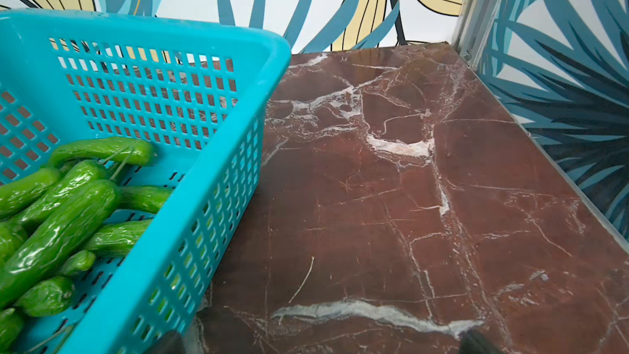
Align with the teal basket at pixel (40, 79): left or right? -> Left
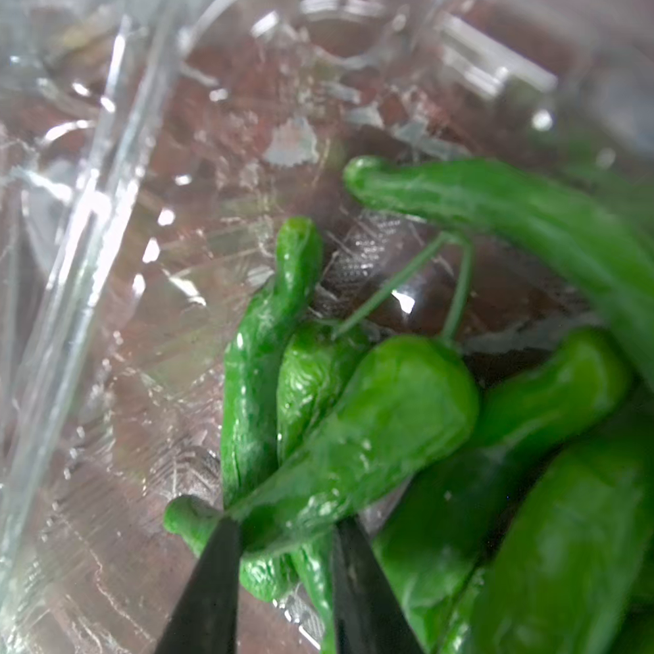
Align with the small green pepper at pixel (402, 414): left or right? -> Right
